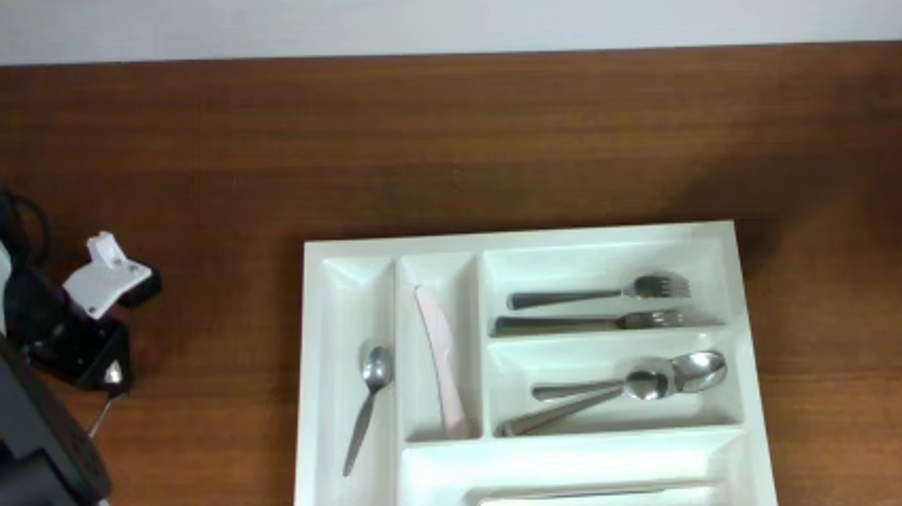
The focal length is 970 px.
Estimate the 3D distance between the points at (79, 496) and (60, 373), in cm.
30.9
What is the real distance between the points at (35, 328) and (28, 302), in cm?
2.9
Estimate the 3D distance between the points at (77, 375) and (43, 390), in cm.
27.6
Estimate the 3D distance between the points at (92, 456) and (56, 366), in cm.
28.2
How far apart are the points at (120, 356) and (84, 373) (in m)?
0.072
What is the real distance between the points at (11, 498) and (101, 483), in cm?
5.0
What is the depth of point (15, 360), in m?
0.564
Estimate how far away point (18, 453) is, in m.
0.562
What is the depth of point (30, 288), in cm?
78.3
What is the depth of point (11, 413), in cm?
55.7
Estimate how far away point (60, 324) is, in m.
0.823
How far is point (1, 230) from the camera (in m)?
0.731
